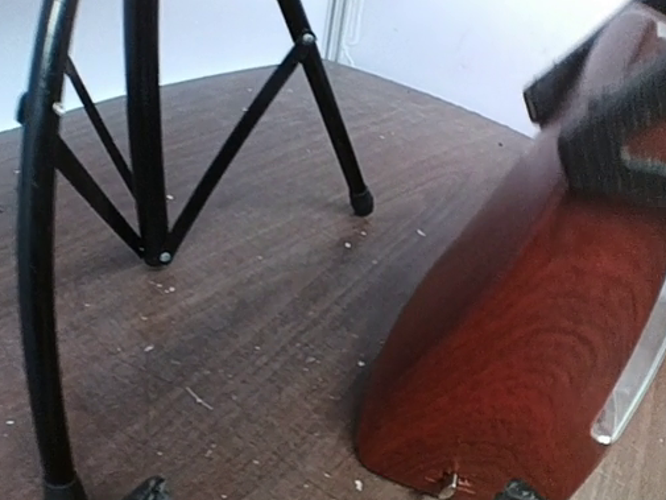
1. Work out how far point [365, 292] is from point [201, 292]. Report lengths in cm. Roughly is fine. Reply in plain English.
In the real scene, point [365, 292] and point [201, 292] are separated by 11 cm, point to point.
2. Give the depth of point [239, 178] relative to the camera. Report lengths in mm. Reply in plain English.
Relative to the camera, point [239, 178] sits at a depth of 384 mm.
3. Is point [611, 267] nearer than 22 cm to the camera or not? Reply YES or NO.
YES
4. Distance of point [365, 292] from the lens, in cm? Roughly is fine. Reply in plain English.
The distance from the camera to point [365, 292] is 29 cm.
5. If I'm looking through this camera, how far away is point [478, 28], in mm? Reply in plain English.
Seen from the camera, point [478, 28] lies at a depth of 675 mm.
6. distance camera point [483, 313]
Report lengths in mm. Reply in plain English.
Point [483, 313] lies at roughly 139 mm from the camera.
